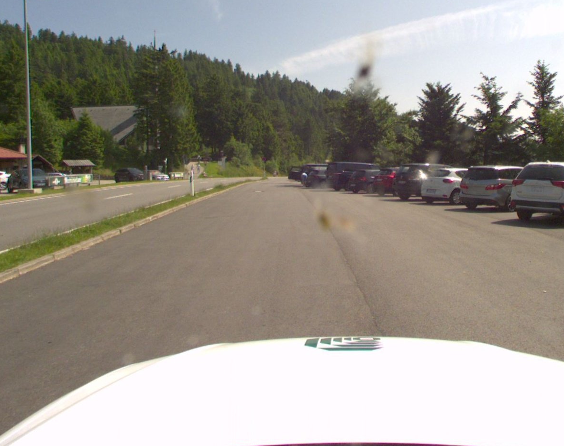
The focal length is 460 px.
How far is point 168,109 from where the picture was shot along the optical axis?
7655 cm

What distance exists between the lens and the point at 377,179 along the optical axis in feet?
79.9

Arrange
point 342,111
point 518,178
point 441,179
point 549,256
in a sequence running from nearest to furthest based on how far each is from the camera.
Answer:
point 549,256 < point 518,178 < point 441,179 < point 342,111

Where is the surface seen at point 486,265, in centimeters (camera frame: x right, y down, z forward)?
(309, 63, 676)

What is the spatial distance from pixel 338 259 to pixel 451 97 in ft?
91.8

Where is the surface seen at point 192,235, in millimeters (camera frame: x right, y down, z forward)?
(-1881, 223, 10575)

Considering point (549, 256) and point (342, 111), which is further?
point (342, 111)

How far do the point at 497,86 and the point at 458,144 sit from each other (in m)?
4.86

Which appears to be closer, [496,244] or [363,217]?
[496,244]

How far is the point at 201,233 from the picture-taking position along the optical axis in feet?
35.1

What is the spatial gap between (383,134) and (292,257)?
32.7 meters

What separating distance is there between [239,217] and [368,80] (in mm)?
29663

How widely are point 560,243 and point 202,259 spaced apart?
21.9 feet

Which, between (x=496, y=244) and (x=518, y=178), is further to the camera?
(x=518, y=178)

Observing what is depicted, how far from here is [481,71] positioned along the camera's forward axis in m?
30.8

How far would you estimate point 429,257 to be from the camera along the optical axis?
7.45 m

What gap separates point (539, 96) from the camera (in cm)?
2795

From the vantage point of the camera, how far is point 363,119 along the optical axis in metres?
39.3

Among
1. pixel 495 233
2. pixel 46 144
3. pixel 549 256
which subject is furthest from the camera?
pixel 46 144

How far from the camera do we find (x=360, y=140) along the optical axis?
128ft

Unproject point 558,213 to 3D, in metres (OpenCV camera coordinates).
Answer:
(7.35, -0.22, 11.54)

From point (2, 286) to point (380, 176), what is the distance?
19911 mm

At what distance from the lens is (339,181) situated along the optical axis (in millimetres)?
29412
